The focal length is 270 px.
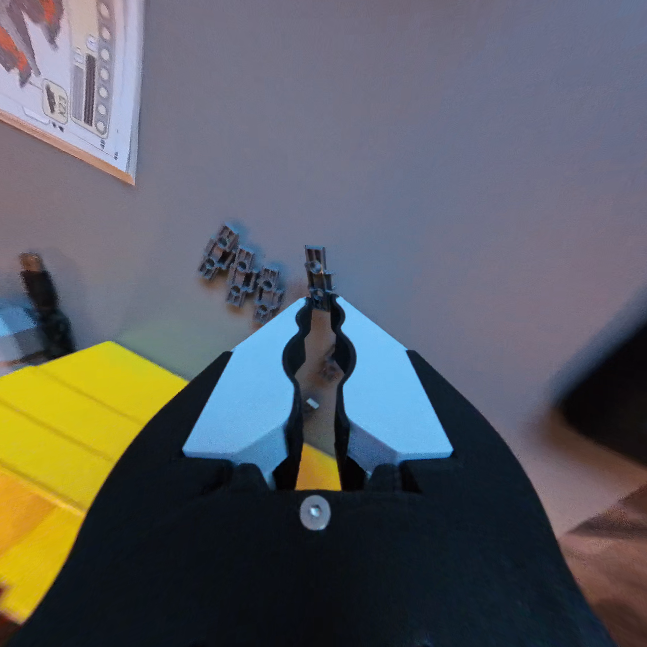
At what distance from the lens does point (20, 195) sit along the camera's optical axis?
0.607 ft

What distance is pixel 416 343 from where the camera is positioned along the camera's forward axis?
0.163m

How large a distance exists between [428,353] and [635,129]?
0.410 ft

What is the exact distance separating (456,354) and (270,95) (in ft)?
0.547

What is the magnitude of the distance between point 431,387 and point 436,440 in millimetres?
18

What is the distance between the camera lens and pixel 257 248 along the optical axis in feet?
0.530

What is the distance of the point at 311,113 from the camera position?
128 mm

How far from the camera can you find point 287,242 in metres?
0.156

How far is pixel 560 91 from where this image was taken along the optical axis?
0.107m

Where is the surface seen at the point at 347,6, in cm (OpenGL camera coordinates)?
(1.0, 12.9, -11.1)

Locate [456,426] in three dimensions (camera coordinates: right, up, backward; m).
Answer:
(0.034, -0.026, -0.069)

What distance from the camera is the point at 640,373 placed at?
12.5 cm

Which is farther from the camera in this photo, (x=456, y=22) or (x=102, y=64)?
(x=102, y=64)

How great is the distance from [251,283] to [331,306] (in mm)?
66

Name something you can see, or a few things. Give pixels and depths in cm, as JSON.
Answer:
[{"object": "yellow box", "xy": [87, 402], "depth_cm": 16.6}, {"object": "small perforated connector", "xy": [316, 276], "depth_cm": 12.7}]

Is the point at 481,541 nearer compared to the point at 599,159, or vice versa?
the point at 481,541

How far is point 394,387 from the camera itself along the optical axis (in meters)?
0.081

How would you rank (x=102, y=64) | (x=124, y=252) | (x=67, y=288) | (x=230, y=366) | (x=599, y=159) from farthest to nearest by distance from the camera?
(x=67, y=288)
(x=124, y=252)
(x=102, y=64)
(x=599, y=159)
(x=230, y=366)
